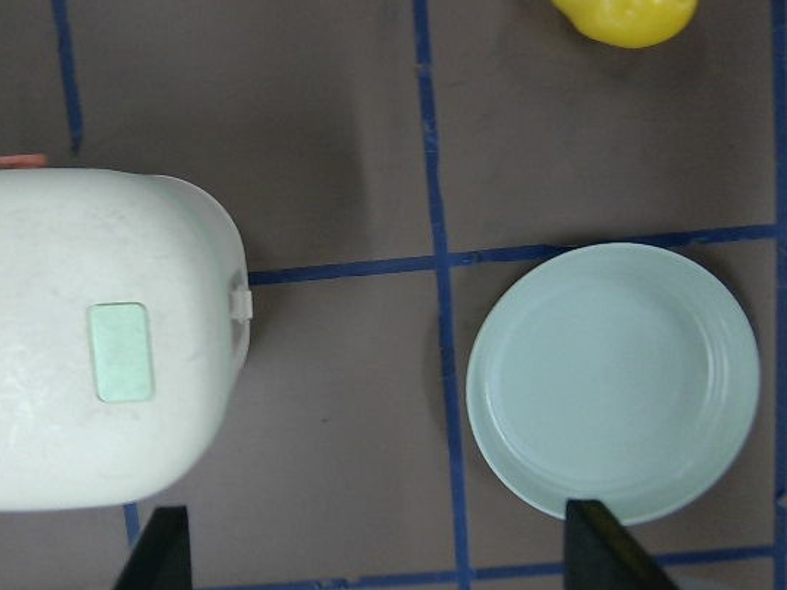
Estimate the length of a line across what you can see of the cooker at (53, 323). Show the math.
Physical size ≈ 16.1 cm
Edge pixels: (53, 168), (53, 508)
Size in the image = 508 − 168 = 340 px
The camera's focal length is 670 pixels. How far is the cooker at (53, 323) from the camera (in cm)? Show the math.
Distance from the camera = focal length × physical size / size in the image = 670 × 16.1 / 340 = 31.7 cm
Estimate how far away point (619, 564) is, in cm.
12.7
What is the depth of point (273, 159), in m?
0.469
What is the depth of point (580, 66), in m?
0.454
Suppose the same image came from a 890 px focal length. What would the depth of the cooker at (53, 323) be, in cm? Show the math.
Distance from the camera = focal length × physical size / size in the image = 890 × 16.1 / 340 = 42.1 cm
